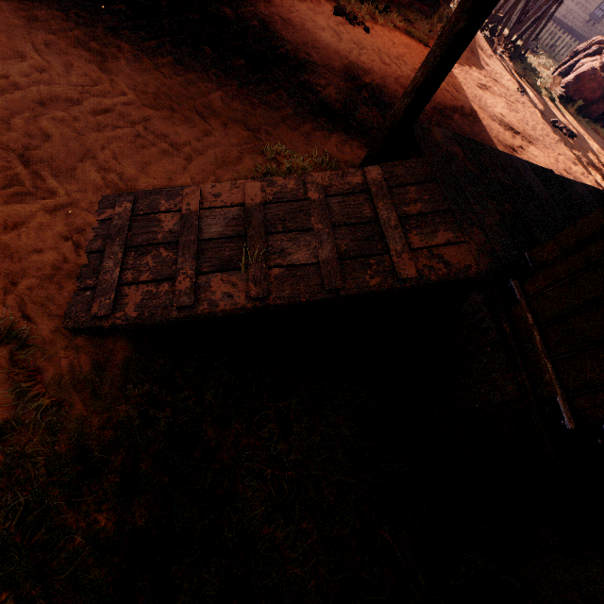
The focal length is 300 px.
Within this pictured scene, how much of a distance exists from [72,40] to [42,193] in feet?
6.62

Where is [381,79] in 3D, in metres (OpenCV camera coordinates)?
(1.44, -4.02, 5.46)

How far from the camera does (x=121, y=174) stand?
7.70 ft

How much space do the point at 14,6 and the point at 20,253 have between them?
289 centimetres

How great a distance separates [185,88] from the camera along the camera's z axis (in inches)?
126

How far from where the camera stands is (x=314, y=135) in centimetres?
370

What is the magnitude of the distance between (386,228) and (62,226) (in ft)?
6.92

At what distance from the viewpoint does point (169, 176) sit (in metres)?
2.53

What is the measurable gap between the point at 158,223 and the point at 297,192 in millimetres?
981

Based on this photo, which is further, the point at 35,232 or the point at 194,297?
the point at 35,232

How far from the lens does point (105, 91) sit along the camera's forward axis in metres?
2.73

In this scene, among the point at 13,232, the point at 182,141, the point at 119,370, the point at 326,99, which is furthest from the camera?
the point at 326,99

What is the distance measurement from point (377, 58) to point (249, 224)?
19.8 feet

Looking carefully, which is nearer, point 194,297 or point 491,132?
point 194,297

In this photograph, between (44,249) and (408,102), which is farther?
(408,102)

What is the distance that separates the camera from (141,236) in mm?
2002

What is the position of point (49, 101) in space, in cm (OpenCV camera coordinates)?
(-205, -163, 245)

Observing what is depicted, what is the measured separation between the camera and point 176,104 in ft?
9.92

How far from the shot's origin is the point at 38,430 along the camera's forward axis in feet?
4.77

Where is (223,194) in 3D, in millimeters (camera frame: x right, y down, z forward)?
(-564, -766, 2160)

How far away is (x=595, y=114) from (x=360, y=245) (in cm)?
1470

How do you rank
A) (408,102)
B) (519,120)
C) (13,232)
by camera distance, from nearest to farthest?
(13,232)
(408,102)
(519,120)

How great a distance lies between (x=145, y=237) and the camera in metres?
2.00
